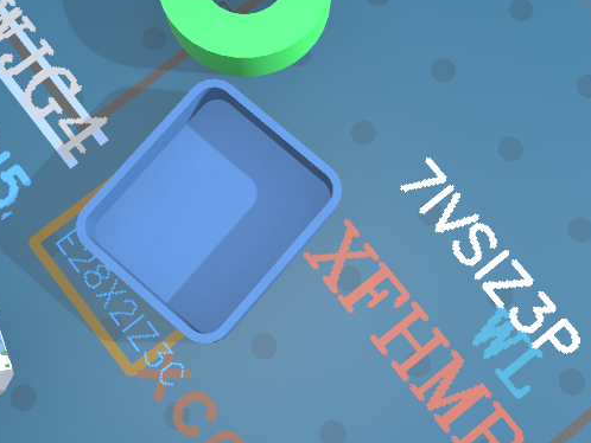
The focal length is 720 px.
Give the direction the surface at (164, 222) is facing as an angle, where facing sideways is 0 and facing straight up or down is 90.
About 90°
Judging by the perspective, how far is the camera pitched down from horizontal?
About 81°
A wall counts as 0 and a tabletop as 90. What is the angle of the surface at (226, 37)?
About 90°
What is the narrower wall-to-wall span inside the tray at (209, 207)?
About 6.1 cm
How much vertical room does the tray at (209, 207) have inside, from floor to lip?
About 1.4 cm
